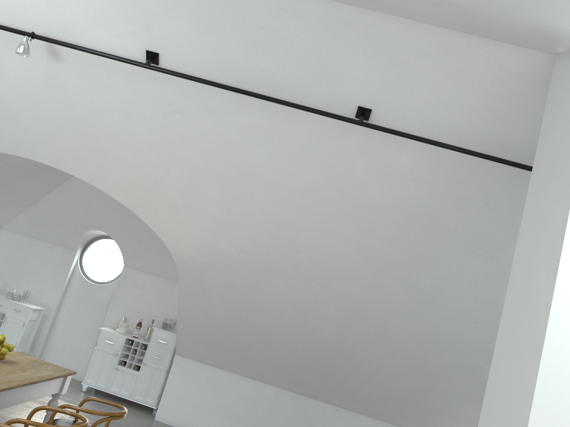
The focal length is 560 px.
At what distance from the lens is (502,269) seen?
17.9 feet

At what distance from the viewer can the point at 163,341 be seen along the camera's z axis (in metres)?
8.15

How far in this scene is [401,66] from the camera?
14.3 feet

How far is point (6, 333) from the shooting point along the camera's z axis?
8.09m

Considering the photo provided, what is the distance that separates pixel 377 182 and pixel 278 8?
1793 millimetres

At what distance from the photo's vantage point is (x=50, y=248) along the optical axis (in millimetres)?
8994

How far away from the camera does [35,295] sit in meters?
8.86

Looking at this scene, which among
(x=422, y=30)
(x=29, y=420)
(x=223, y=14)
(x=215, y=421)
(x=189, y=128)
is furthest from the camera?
(x=215, y=421)

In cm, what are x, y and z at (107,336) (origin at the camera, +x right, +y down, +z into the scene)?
(-260, 180, 820)

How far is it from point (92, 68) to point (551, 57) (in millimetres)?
3819

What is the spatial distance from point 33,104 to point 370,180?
3408mm

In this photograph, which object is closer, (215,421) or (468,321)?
(468,321)

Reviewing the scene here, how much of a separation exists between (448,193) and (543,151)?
4.39 ft

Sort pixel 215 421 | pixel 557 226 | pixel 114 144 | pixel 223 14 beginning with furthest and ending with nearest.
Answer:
1. pixel 215 421
2. pixel 114 144
3. pixel 223 14
4. pixel 557 226

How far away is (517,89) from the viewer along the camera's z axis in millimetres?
4254

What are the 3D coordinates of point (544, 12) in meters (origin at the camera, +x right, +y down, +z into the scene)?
(1.30, -1.01, 2.82)

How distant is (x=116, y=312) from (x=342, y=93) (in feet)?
19.0

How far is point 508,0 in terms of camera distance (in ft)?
9.01

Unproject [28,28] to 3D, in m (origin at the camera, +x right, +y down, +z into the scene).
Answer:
(-2.31, -1.67, 4.94)

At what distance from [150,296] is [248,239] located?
343 cm

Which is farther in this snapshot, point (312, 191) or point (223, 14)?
point (312, 191)

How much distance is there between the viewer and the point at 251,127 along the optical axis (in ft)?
16.6

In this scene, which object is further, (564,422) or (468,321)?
(468,321)
